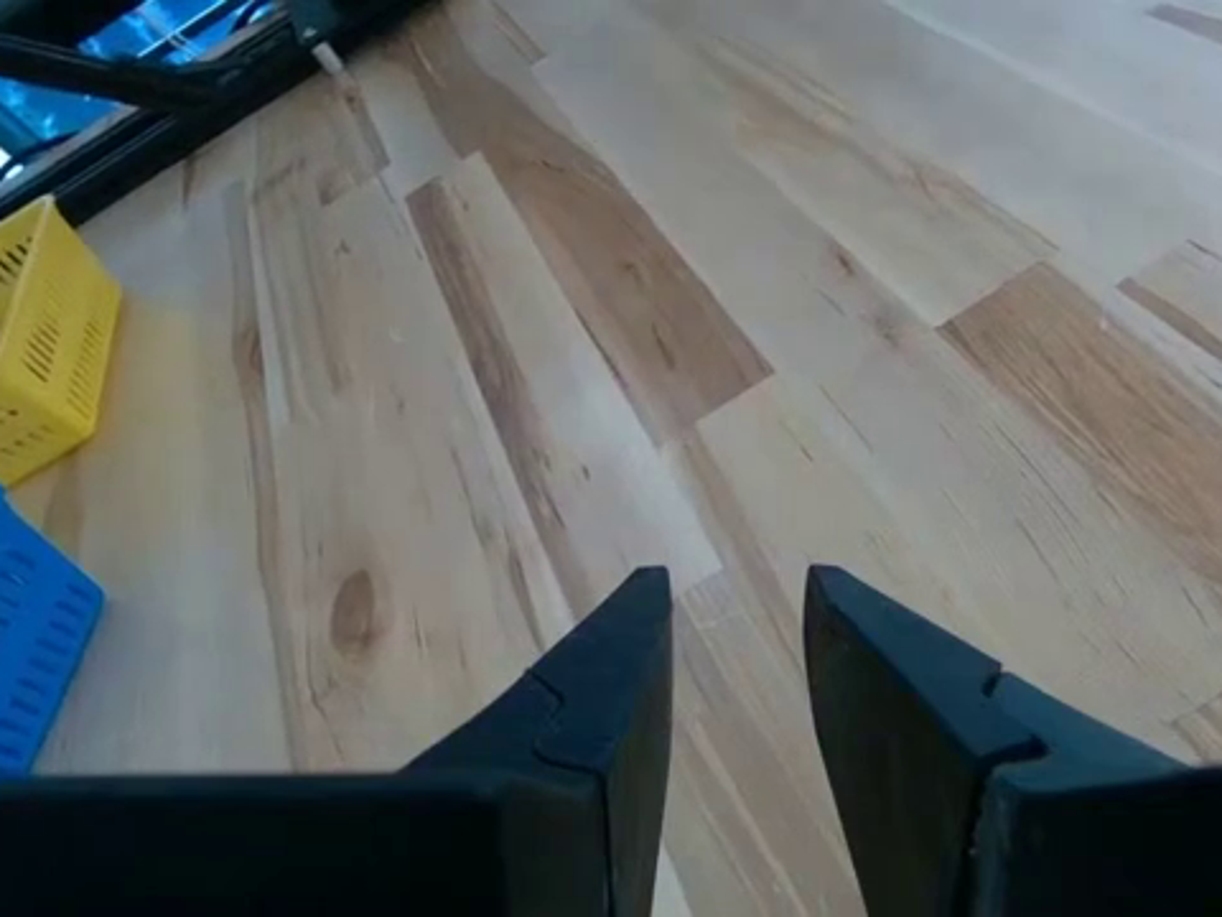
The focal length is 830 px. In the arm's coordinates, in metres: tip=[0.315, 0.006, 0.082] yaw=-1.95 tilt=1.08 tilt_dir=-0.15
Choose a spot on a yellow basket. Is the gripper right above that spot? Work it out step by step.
Yellow basket: at (1, 347)
Spot straight below the gripper: (888, 799)
Offset right in the image ~ -0.325 m
Offset up in the image ~ 0.199 m
Image right, in the arm's axes = (cos(yaw), sin(yaw)) = (cos(-1.95), sin(-1.95)) = (-0.370, -0.929)
Image up, in the arm's axes = (-sin(yaw), cos(yaw)) = (0.929, -0.370)
Move = offset right * image right + offset up * image up = -0.325 * (-0.370, -0.929) + 0.199 * (0.929, -0.370) = (0.305, 0.228) m
Target = tip + move = (0.315, 0.006) + (0.305, 0.228) = (0.620, 0.234) m
Length of the move = sqrt(0.305**2 + 0.228**2) = 0.381 m
Lined up (within 0.02 m)? 0.381 >= 0.02, so no
